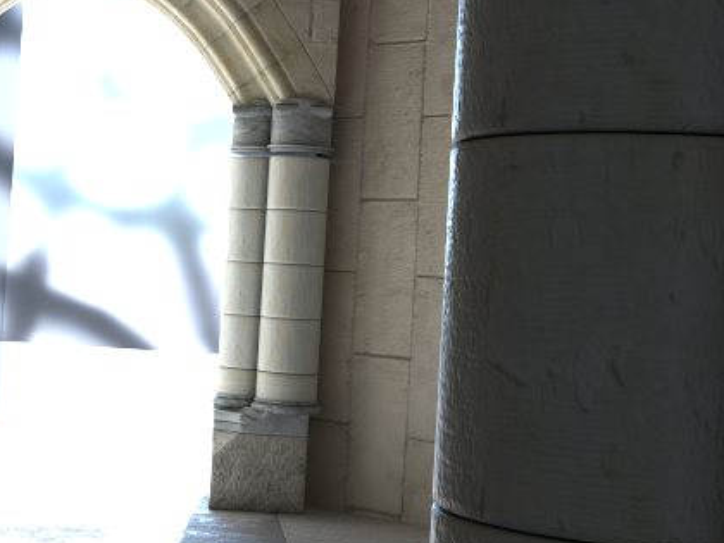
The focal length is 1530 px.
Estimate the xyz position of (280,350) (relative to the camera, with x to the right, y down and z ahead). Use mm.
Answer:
(-350, 336, 6494)

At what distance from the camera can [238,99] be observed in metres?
6.70

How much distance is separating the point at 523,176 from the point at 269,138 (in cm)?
579

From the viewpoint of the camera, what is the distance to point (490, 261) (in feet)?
3.05

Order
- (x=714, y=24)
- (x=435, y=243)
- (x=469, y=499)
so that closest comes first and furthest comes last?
(x=714, y=24) < (x=469, y=499) < (x=435, y=243)

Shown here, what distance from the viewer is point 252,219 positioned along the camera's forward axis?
262 inches

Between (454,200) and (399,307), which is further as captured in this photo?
(399,307)

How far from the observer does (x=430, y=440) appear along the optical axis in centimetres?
643

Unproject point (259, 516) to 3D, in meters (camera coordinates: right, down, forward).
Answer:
(-0.43, 1.02, 6.37)

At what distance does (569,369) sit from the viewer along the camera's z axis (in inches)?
34.9

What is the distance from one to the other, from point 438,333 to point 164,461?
2.23m

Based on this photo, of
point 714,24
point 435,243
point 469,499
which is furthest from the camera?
point 435,243

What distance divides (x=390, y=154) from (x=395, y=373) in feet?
3.08

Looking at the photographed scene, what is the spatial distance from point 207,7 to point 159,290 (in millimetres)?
2168

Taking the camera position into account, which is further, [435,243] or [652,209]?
[435,243]

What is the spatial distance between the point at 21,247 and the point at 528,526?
7592 mm

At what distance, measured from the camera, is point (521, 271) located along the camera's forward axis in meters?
0.91

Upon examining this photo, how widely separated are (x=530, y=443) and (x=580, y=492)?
4 centimetres

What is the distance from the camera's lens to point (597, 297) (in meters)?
0.88

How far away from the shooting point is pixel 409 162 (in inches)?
258

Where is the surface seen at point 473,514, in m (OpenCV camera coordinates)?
(0.07, 0.14, 0.93)

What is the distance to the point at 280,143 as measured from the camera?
257 inches

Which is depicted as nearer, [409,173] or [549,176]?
[549,176]
